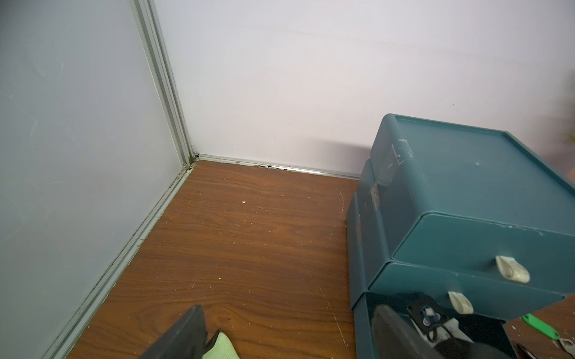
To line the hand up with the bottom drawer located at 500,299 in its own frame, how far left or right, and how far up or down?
9.7 in right, then 4.6 in down.

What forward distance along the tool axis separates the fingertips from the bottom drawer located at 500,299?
Roughly 3.6 in.

